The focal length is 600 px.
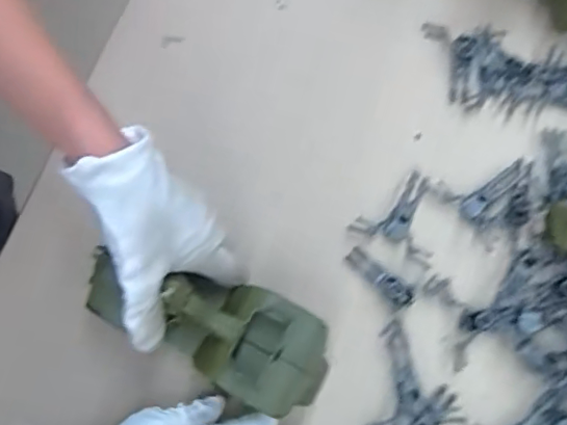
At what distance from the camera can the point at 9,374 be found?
54.3 centimetres

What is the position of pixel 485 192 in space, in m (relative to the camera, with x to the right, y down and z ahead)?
(0.174, -0.017, 0.546)

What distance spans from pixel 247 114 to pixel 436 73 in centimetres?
18.4

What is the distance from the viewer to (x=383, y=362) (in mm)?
503

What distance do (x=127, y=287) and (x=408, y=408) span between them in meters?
0.252

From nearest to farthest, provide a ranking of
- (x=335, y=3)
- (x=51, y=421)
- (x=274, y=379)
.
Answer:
(x=274, y=379) < (x=51, y=421) < (x=335, y=3)

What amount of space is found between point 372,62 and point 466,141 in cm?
11.3

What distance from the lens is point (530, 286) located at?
0.532 m

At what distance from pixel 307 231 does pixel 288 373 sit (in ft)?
0.452

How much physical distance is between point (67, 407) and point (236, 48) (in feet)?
1.209

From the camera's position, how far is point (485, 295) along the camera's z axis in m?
0.522

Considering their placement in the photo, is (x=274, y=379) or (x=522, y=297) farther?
(x=522, y=297)

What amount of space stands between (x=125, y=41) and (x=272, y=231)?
21.5 centimetres

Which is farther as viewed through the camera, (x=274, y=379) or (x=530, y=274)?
(x=530, y=274)

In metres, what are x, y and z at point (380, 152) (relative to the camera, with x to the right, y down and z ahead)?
(0.085, -0.054, 0.551)

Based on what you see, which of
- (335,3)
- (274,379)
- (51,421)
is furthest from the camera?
(335,3)

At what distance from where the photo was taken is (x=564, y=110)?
58.1cm

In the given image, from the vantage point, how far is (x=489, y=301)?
52.2 cm

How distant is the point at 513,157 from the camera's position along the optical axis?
566 millimetres

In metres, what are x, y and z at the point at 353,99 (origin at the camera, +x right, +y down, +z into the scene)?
(0.063, -0.105, 0.565)

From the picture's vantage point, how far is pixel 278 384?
42.2cm

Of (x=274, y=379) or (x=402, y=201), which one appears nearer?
(x=274, y=379)

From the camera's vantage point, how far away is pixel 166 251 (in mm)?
396
